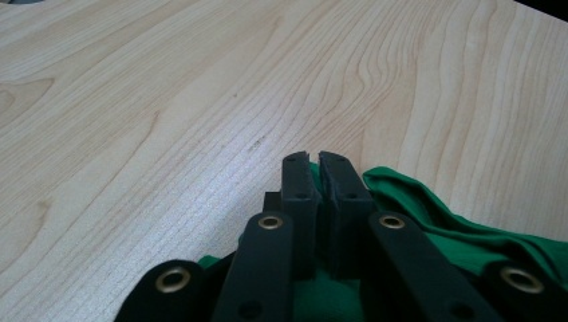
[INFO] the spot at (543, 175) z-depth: 15.9 cm
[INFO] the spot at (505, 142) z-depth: 16.9 cm
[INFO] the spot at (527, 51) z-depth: 21.7 cm
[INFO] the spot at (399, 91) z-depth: 18.1 cm
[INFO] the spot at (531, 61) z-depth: 21.2 cm
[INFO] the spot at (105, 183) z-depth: 13.2 cm
